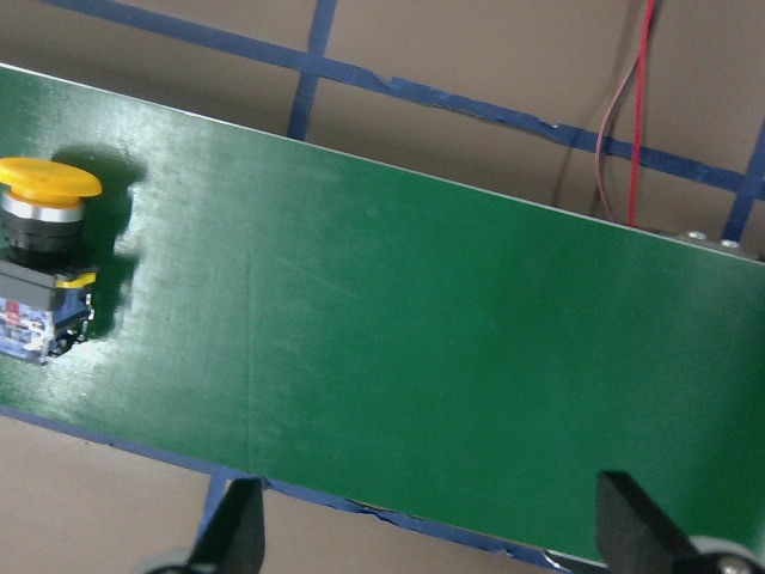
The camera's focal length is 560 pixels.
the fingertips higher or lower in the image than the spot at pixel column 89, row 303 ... lower
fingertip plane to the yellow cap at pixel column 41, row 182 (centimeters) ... 6.5
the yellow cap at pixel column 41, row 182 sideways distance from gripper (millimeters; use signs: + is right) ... -146
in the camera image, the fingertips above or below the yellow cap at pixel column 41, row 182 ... below
